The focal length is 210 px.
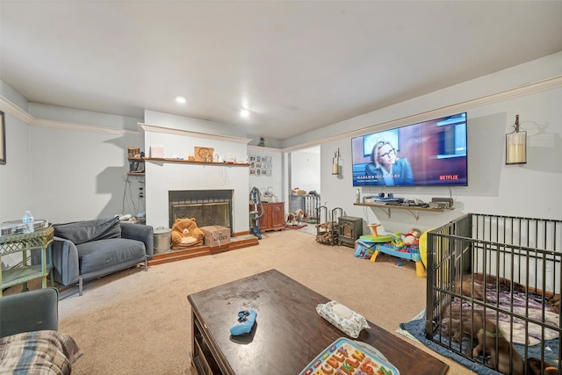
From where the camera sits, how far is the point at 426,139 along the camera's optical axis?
3084 millimetres

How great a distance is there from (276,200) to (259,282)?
13.5 ft

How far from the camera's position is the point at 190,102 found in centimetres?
348

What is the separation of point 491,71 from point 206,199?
198 inches

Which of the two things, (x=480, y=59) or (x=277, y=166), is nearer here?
(x=480, y=59)

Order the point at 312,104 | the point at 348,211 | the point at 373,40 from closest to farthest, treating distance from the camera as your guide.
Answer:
the point at 373,40 < the point at 312,104 < the point at 348,211

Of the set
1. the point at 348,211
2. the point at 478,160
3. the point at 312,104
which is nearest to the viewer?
the point at 478,160

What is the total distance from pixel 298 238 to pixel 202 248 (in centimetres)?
208

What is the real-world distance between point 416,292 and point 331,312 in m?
1.76

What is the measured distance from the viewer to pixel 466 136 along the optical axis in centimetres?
273

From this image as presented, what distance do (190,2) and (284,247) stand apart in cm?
369

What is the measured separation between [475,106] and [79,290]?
541 centimetres

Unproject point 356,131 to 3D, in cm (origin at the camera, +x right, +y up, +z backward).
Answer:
(154, 114, -424)

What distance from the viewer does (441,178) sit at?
299 cm

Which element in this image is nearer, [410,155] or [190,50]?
[190,50]

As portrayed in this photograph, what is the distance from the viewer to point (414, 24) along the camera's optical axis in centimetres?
182

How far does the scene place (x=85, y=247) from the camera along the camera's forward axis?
260cm

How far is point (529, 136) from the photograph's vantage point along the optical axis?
242cm

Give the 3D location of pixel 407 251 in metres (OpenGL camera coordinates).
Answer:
(1.86, -0.94, -3.08)

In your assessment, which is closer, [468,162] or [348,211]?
[468,162]

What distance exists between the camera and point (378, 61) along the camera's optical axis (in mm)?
2369

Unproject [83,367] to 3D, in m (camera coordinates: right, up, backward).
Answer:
(-1.34, -1.23, -1.43)

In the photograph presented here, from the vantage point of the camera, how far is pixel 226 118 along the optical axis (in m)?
4.32
